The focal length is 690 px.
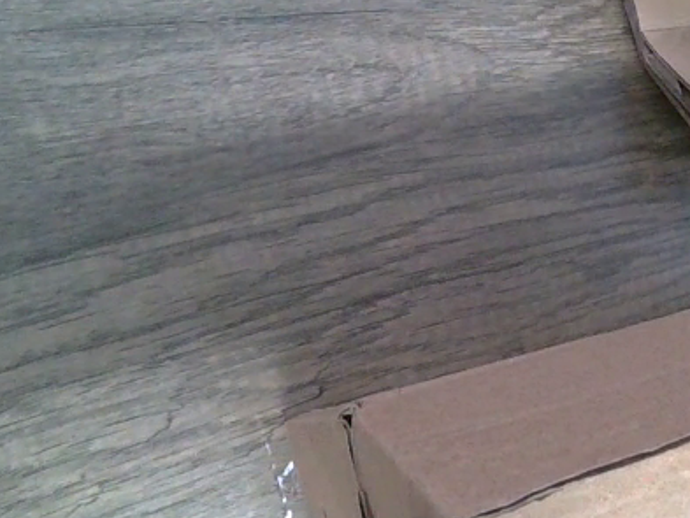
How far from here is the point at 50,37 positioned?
0.220 m

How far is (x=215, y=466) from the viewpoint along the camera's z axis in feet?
0.667

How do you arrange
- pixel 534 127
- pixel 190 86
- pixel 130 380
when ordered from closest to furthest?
pixel 130 380 → pixel 190 86 → pixel 534 127

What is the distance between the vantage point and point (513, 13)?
25.8 cm

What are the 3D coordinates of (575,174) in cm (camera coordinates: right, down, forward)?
(8.5, -3.1, 25.0)

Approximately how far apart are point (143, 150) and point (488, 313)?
0.121 meters

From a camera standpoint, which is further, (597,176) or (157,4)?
(597,176)

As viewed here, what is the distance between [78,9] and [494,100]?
137mm

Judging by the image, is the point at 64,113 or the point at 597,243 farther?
the point at 597,243

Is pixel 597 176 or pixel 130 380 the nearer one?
pixel 130 380

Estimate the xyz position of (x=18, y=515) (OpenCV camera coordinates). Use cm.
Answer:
(-8.8, 7.0, 19.1)

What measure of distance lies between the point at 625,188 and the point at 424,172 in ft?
0.264

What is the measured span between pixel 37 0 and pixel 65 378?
11.3 cm

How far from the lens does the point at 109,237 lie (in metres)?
0.211

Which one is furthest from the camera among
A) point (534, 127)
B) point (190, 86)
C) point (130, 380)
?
point (534, 127)

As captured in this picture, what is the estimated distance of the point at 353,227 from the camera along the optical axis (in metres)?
0.227

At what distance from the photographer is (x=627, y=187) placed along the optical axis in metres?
0.253

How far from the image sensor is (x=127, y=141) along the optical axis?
0.717 ft

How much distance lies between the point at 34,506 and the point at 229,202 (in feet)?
0.334

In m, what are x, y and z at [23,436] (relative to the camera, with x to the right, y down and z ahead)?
(-0.088, 0.049, 0.195)

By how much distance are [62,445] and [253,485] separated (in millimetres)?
54

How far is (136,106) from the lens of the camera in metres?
0.221

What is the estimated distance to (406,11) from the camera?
0.814 feet
